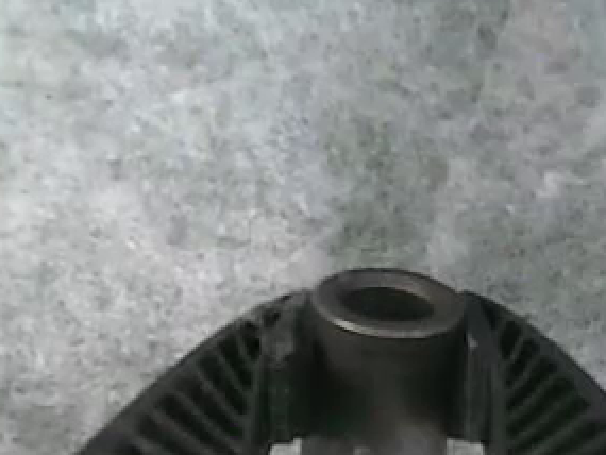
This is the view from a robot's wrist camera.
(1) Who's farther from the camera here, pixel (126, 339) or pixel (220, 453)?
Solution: It's pixel (126, 339).
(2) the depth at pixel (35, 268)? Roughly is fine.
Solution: 143 mm, roughly.
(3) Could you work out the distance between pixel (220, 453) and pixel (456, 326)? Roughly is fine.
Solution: 31 mm
